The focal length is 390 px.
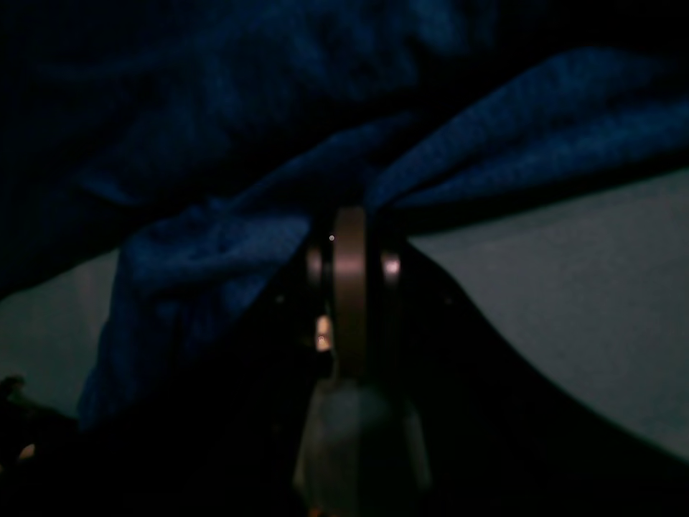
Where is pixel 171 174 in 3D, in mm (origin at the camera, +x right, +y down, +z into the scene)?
(-65, -32, 152)

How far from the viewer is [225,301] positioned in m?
0.145

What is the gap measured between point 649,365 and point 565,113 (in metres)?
0.060

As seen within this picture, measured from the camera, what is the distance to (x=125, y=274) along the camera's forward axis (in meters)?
0.167

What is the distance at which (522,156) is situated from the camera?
89 millimetres

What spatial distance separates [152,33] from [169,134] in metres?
0.058

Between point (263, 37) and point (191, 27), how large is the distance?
64 millimetres

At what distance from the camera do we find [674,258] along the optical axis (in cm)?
8.1

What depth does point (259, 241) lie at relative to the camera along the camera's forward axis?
13.4cm

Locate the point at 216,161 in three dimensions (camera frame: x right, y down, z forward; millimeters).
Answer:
(-44, -33, 138)

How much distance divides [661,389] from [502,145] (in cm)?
6.6

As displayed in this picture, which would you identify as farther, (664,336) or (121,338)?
(121,338)

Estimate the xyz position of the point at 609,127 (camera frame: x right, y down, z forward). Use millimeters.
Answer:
(59, -29, 84)

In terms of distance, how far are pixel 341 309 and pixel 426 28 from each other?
2.66 inches

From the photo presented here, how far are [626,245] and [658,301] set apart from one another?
0.046 feet

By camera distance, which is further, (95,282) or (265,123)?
(95,282)

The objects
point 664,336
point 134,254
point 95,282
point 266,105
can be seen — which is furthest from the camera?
point 95,282

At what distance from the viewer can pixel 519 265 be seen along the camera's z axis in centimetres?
9.9

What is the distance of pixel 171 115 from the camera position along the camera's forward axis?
149 millimetres

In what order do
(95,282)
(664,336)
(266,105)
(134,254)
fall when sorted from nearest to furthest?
(664,336)
(266,105)
(134,254)
(95,282)

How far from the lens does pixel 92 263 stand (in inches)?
9.29

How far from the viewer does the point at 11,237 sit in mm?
275

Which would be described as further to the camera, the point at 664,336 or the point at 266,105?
the point at 266,105
